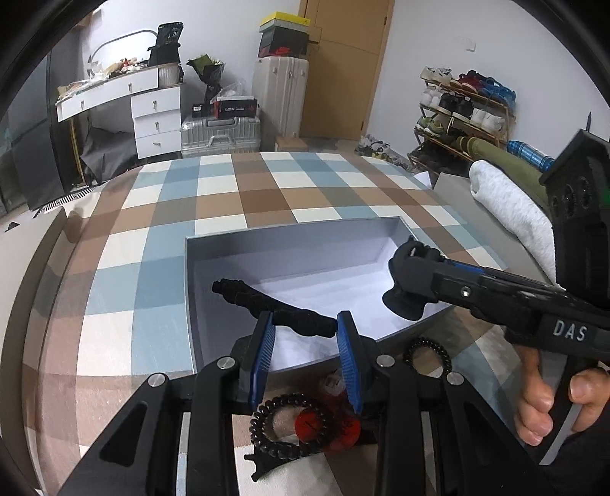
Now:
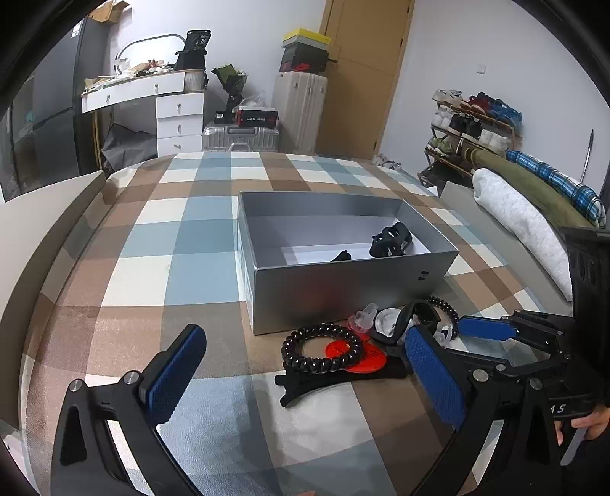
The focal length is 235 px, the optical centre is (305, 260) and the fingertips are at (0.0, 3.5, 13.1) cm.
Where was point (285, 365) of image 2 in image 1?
[254, 445]
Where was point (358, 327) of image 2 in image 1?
[328, 395]
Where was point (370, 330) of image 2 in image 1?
[342, 394]
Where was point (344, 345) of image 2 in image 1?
[314, 418]
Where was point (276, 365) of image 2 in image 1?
[245, 439]
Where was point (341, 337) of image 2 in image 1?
[311, 409]
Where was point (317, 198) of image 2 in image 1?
[290, 232]
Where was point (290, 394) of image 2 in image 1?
[259, 472]
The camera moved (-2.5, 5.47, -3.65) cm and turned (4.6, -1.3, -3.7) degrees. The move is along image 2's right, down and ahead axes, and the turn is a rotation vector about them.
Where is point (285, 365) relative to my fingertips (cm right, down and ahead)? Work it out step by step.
Same point in image 1: (254, 445)
Lens distortion: too large to triangulate
Estimated depth ≈ 14.0 cm
Right of the camera ≈ -1.3 cm
Down from the camera ≈ 6.7 cm
Offset = (right, down, depth) - fingertips = (-1.3, 6.7, 14.0) - (0.0, 3.5, 13.1) = (-1.3, 3.2, 0.9) cm
Between the fingers? no
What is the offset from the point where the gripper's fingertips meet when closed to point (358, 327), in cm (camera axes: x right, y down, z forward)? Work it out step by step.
Same point in image 1: (328, 395)
Lens distortion: too large to triangulate
Estimated depth ≈ 17.1 cm
Right of the camera ≈ 4.0 cm
Down from the camera ≈ 5.1 cm
Offset = (right, down, depth) - fingertips = (4.0, 5.1, 17.1) - (0.0, 3.5, 13.1) = (4.0, 1.6, 4.0) cm
Between the fingers? no
